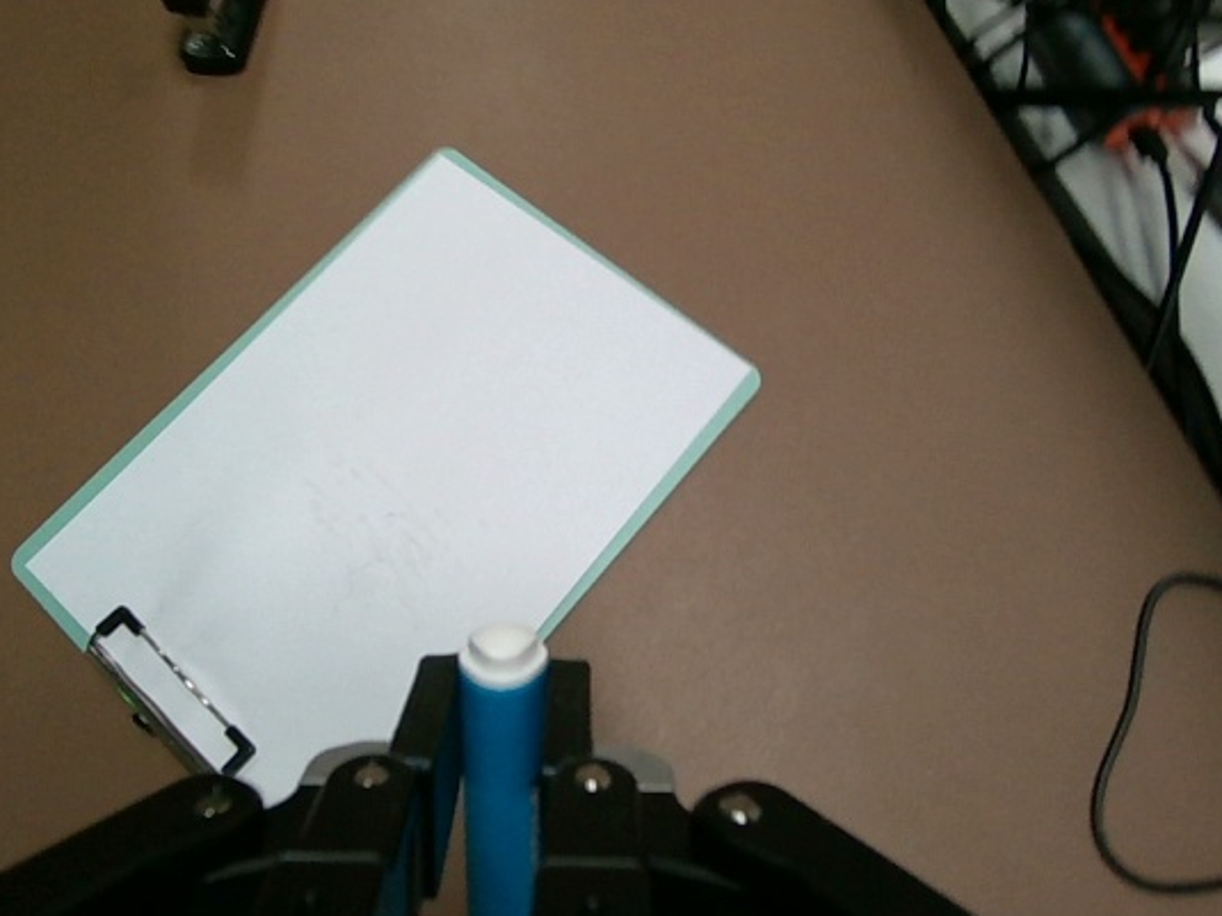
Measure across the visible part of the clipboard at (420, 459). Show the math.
Real span ≈ 30.8 cm
Endpoints: (144, 720), (621, 270)
Span in the image = √((621 - 144)² + (720 - 270)²) = 656 px
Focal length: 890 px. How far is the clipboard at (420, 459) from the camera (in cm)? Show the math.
Depth = focal length × real span / span in the image = 890 × 30.8 / 656 = 41.8 cm
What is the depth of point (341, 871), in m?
0.093
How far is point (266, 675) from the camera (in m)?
0.394
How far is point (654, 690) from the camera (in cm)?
38.4
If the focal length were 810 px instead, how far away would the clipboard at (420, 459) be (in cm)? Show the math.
Depth = focal length × real span / span in the image = 810 × 30.8 / 656 = 38.0 cm
